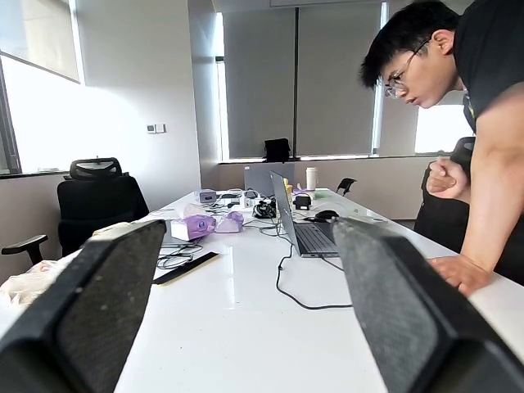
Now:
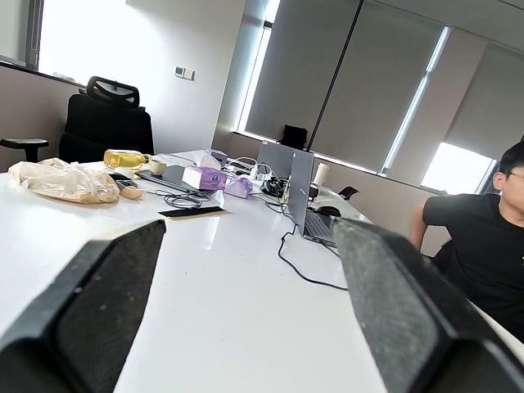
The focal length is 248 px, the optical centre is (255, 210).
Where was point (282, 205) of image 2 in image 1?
[276, 226]
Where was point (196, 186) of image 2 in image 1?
[186, 238]
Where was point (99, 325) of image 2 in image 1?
on the gripper
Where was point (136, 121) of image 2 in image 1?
[123, 187]
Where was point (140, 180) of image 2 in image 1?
hidden
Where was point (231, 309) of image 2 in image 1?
[229, 374]
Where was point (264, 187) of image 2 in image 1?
[255, 213]
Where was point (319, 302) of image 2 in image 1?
[324, 331]
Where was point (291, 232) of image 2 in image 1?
[288, 256]
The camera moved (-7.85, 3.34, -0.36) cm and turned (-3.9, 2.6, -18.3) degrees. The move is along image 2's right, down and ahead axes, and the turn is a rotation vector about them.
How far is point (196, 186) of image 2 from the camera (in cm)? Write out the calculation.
Match in image 1: (186, 238)
Lens distortion: small
Without the rotation = (186, 238) rotated by (3.9, -2.6, 18.3) degrees = (171, 196)
Disparity in x = 171 - 196 = -25 px
Pixels from centre = 171 - 255 = -84 px
Depth = (focal length * move right - pixels from centre * move ahead) / disparity = (248 * (-7.85) - (-84) * (-0.36)) / (-25) = (-1946.8 - 30.24) / (-25) = -1977.04 / (-25) = 79.1 cm
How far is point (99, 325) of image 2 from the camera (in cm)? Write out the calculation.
Match in image 1: it moves with the camera, so can't triangulate
Estimated depth ≈ 6.2 cm
